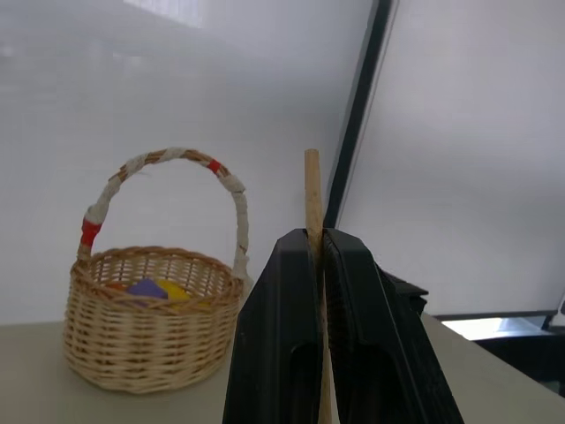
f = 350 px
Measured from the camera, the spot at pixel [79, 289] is 37.5 cm away.
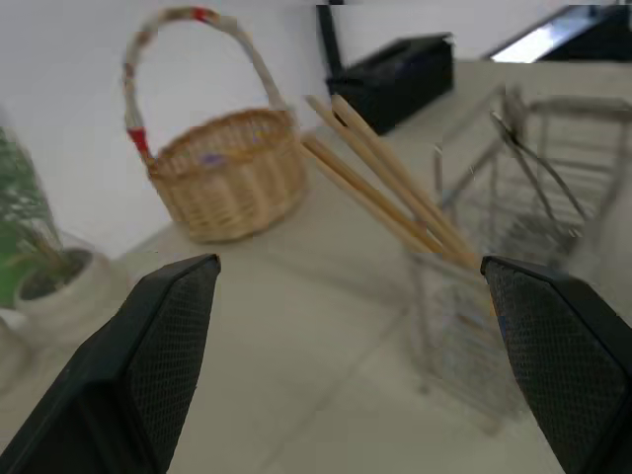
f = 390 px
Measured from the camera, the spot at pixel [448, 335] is 31.7 cm away.
